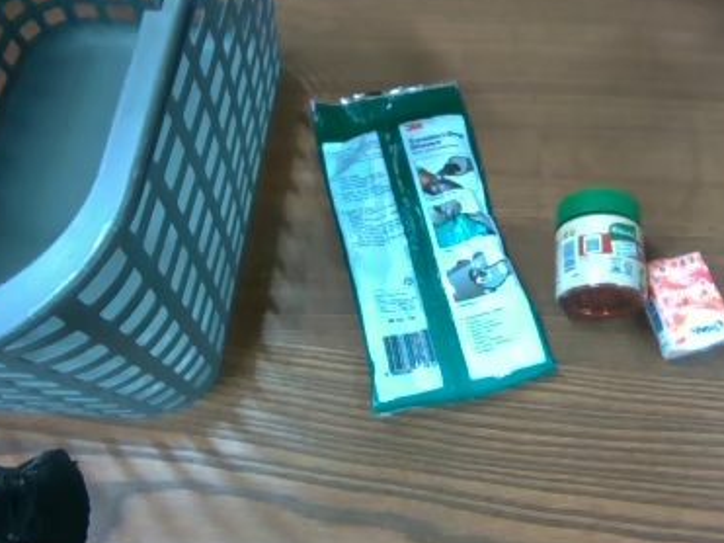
(1) gripper has to go left to reach the barcode at (410, 350)? Reply YES or NO.
Solution: YES
(2) How far the fingers are from the teal packet at (449, 319) (millimetres)?
Solution: 390 millimeters
(3) How far is the barcode at (410, 350) from where the picture was taken (millimetres)?
Solution: 473 millimeters
